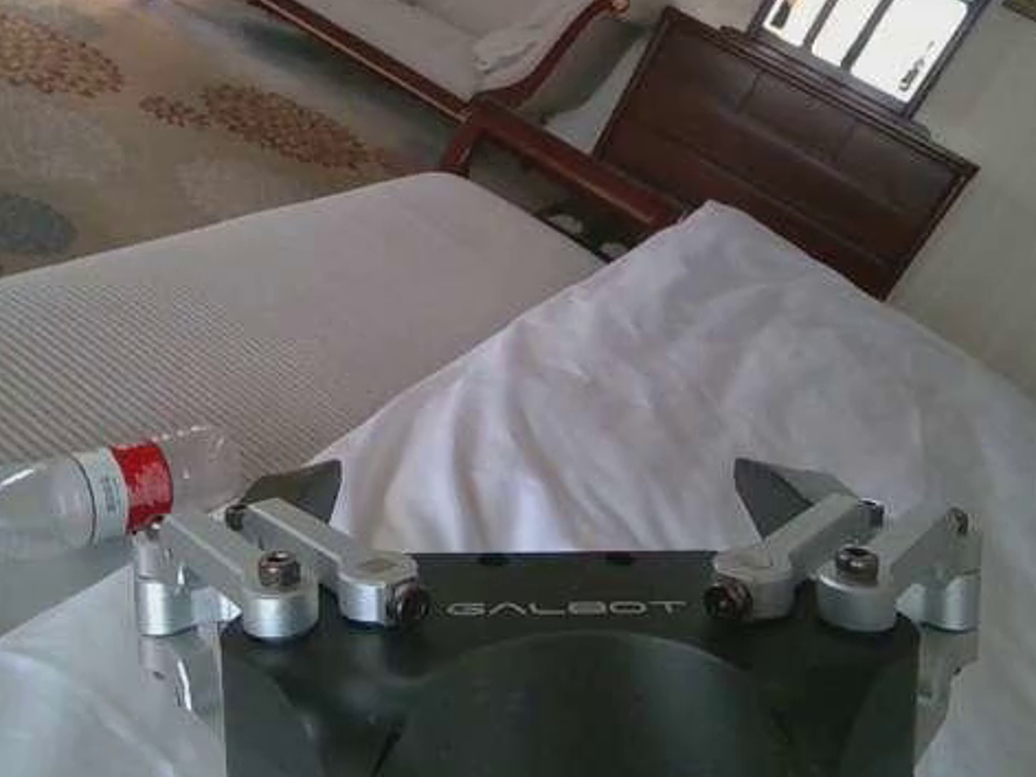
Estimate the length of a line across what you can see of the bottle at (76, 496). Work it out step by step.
Actual span: about 6.0 cm
Endpoints: (64, 457), (90, 543)
Apparent span = sqrt((90 - 64)^2 + (543 - 457)^2) = 90 px
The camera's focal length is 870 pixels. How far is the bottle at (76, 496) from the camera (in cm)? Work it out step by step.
Depth = focal length * actual span / apparent span = 870 * 6.0 / 90 = 58.0 cm
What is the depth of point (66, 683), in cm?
32.7
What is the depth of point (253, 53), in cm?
339.4
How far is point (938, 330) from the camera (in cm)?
337.1
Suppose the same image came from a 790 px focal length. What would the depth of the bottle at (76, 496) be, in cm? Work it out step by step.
Depth = focal length * actual span / apparent span = 790 * 6.0 / 90 = 52.7 cm
